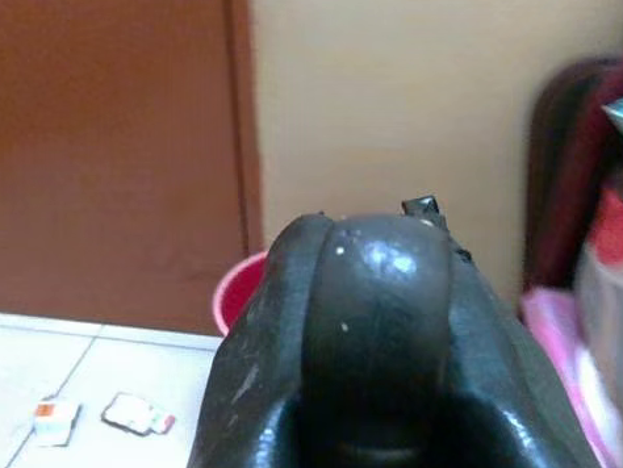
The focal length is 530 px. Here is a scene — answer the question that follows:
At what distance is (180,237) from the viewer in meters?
1.027

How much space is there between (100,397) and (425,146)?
0.764 m

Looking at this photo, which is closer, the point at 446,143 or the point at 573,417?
the point at 573,417

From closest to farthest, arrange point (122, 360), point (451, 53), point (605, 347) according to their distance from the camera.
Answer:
point (605, 347) → point (451, 53) → point (122, 360)

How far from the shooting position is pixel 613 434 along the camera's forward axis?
0.572 metres

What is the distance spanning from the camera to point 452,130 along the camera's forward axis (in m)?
0.832

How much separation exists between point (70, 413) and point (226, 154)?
1.823 feet

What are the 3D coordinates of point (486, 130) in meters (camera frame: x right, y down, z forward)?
(0.275, -0.162, 0.825)

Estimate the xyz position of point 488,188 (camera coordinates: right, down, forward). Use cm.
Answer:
(29.2, -7.6, 87.8)

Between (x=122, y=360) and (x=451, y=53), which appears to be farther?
(x=122, y=360)

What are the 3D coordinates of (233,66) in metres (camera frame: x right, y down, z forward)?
(-0.121, -0.262, 0.826)

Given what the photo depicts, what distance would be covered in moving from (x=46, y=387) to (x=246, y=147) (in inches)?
24.38

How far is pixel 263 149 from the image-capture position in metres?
0.902

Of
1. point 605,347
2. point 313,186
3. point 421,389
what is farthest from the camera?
point 313,186

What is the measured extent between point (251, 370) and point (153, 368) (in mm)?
1123

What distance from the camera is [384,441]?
62mm

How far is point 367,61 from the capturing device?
2.595ft

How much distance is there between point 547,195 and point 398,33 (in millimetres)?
327

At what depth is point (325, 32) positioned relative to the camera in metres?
0.778

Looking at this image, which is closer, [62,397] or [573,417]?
[573,417]

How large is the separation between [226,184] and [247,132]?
11.1 centimetres

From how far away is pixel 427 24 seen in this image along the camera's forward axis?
0.746 meters

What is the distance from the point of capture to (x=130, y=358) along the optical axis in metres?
1.133
